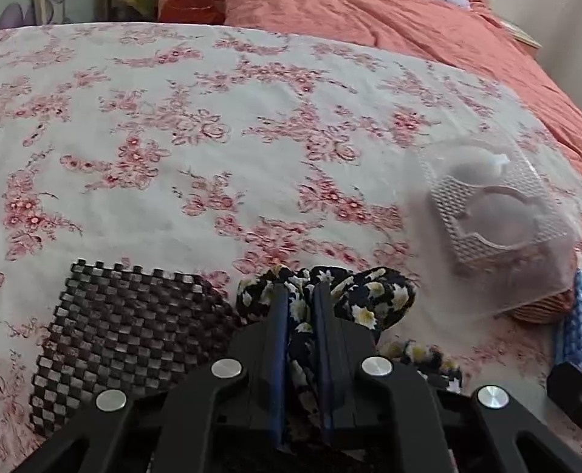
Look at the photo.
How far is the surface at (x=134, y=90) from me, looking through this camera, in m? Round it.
0.23

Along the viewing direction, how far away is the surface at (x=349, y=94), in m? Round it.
0.27

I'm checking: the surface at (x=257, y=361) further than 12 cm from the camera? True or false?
false

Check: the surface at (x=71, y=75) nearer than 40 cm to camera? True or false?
true

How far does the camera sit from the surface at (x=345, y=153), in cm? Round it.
22

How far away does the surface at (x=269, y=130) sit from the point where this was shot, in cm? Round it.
22

